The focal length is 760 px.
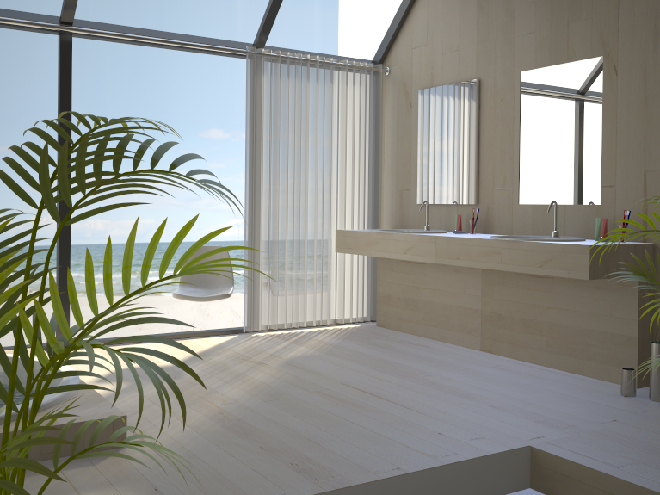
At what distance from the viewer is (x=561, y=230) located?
464 cm

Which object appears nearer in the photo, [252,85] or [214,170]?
[252,85]

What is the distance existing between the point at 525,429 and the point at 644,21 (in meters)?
2.35

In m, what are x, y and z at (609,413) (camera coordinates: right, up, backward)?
(1.31, -0.78, -3.57)

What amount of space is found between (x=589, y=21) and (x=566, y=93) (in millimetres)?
441

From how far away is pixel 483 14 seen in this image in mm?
5173

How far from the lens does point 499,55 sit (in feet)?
16.6

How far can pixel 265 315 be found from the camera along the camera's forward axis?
5669 millimetres

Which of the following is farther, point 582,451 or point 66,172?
point 582,451

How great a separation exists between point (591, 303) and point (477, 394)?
36.7 inches

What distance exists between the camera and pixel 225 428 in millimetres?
3306

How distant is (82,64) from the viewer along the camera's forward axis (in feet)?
48.5

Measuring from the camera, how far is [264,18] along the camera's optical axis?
17.9 ft

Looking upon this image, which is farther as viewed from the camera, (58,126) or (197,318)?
(197,318)

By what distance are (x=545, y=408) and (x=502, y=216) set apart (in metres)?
1.72

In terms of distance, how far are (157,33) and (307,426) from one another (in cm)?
316

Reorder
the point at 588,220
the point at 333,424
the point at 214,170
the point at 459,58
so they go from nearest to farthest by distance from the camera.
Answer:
the point at 333,424 < the point at 588,220 < the point at 459,58 < the point at 214,170

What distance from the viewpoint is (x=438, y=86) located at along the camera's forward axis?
5560 millimetres

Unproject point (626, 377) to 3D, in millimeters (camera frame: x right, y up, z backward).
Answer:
(1517, -663, -3889)

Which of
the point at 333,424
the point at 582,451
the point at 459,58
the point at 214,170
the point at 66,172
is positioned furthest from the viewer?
the point at 214,170

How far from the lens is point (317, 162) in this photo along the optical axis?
5853mm

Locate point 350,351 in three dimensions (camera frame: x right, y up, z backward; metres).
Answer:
(0.14, -0.68, -5.04)

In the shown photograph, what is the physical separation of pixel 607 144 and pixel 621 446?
1918mm
